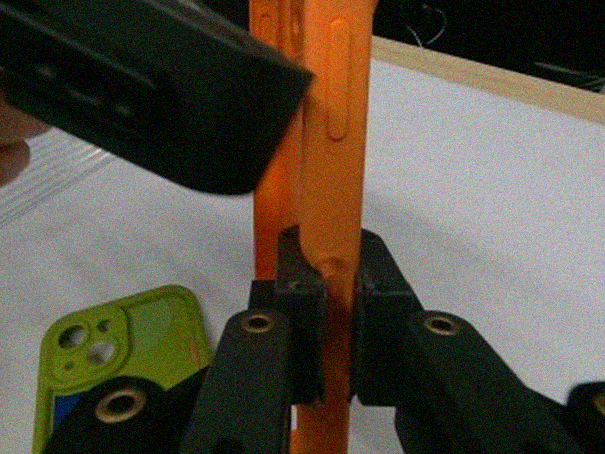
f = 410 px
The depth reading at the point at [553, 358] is 19.4 cm.
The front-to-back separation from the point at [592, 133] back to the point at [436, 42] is 120.3 cm.
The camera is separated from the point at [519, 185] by 27.6 cm.
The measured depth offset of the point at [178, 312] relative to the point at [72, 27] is 14.9 cm.
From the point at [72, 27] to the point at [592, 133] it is 36.2 cm.
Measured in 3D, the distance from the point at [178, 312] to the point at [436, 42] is 159.5 cm.
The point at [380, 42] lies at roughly 48.3 cm from the camera.
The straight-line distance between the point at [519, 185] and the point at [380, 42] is 28.5 cm.
